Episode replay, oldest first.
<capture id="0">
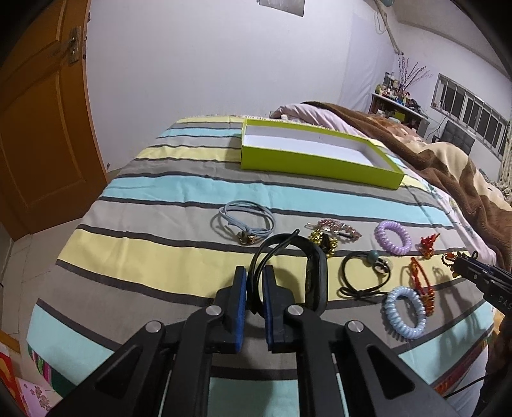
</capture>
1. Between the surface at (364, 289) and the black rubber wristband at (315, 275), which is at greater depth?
the surface at (364, 289)
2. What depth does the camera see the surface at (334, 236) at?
19.0 cm
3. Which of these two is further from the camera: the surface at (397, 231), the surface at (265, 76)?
the surface at (265, 76)
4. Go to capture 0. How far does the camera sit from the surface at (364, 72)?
143.7 cm
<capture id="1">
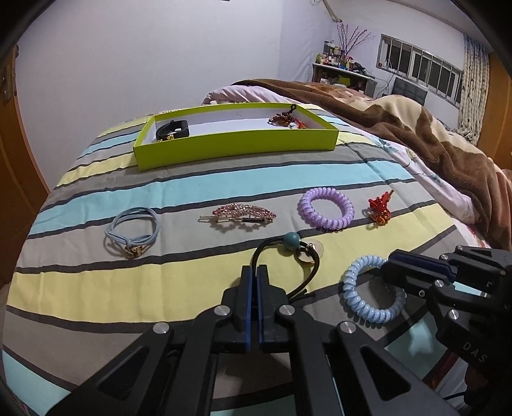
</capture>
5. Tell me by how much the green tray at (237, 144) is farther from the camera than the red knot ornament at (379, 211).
5.6 cm
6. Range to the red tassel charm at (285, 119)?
31.5 cm
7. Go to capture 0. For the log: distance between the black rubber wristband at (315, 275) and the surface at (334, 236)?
8.0 cm
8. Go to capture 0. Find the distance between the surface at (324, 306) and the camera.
11.2 cm
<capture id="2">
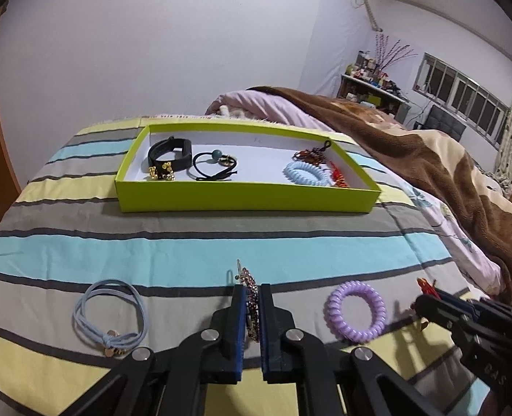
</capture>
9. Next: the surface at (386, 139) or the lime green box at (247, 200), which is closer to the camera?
the lime green box at (247, 200)
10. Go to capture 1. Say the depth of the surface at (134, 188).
18.6 cm
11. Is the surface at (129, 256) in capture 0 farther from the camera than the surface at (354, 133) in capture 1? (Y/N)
N
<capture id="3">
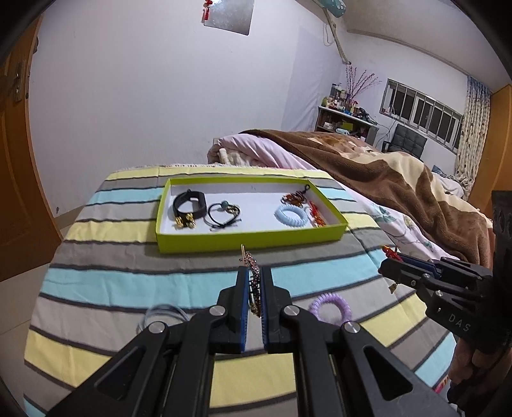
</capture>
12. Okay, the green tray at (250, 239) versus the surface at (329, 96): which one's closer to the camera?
the green tray at (250, 239)
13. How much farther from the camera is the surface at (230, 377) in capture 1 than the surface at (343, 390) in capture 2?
2.9 cm
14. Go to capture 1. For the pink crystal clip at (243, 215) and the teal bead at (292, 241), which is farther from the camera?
the pink crystal clip
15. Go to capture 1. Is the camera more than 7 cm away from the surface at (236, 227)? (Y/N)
Y
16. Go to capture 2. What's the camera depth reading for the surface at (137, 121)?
35.6 cm
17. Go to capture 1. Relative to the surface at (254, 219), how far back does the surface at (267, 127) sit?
14.8 cm
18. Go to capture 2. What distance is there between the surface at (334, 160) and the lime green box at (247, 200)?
19.3 cm
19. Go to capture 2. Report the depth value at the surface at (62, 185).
19.4 cm
